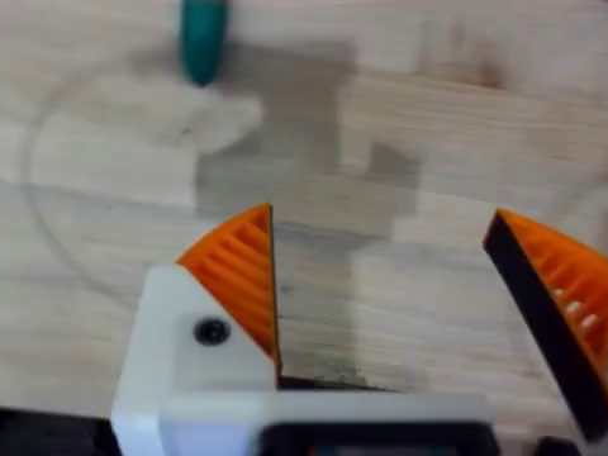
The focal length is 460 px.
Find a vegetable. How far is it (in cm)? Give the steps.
Location: (205, 37)
Opposite edges: (178, 42), (223, 44)
Span in pixels = sqrt((223 - 178)^2 + (44 - 42)^2) = 45 px
Actual span: about 3.3 cm
Distance from the camera = focal length * actual span / span in pixels = 460 * 3.3 / 45 = 33.7 cm
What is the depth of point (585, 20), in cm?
38.8
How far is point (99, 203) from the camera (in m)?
0.387
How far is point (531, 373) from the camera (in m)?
0.435
